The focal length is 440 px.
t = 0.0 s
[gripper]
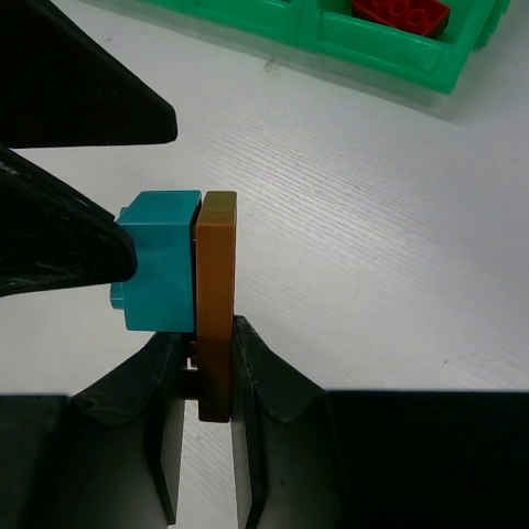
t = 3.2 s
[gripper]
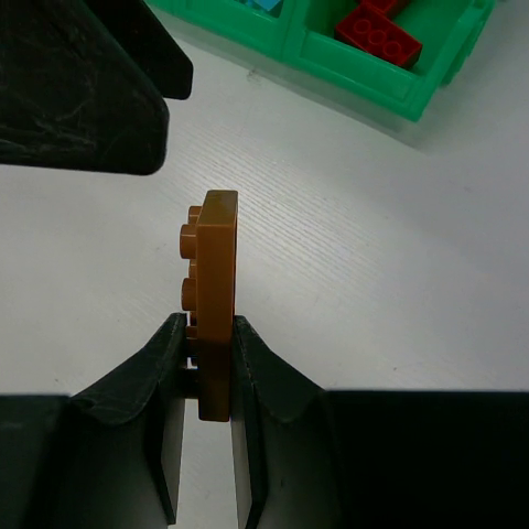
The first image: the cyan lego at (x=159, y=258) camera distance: 110 millimetres.
